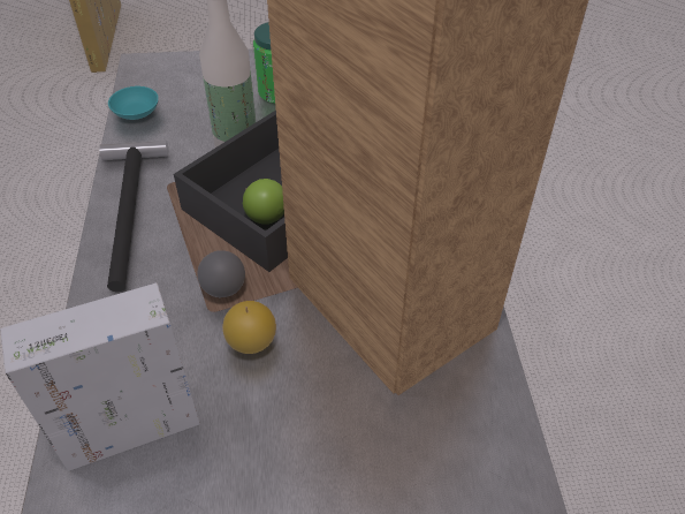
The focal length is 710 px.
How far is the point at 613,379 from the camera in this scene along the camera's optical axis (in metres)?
1.696

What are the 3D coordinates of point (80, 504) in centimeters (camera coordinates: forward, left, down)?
(81.5, 30.0, 28.3)

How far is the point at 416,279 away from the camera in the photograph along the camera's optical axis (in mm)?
743

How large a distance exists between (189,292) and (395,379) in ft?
1.101

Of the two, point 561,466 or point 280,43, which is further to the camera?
point 561,466

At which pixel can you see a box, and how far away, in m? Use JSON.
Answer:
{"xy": [100, 376], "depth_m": 0.742}

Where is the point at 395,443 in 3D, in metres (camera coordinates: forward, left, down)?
(0.865, -0.065, 0.229)

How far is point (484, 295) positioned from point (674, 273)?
1280mm

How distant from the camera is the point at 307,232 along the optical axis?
0.905 metres

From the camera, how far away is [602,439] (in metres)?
1.590

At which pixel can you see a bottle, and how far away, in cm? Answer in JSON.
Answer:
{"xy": [225, 69], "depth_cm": 108.6}

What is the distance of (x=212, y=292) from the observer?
982 millimetres

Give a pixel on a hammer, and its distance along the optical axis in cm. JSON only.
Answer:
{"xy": [127, 201], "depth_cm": 111.5}

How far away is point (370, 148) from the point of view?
2.233ft

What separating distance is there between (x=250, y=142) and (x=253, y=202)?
15.2cm

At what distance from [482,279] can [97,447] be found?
49.6cm

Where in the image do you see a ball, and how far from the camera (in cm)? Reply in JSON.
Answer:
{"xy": [221, 273], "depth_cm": 97.0}

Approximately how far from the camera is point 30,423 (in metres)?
1.619

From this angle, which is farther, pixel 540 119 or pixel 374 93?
pixel 540 119

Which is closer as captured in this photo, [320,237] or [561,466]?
[320,237]

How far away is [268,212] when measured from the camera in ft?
3.508
